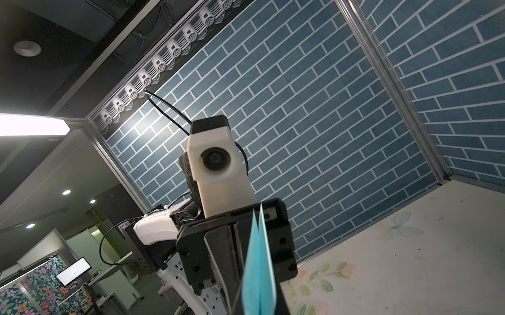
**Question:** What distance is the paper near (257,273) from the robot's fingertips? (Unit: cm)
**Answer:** 2.4cm

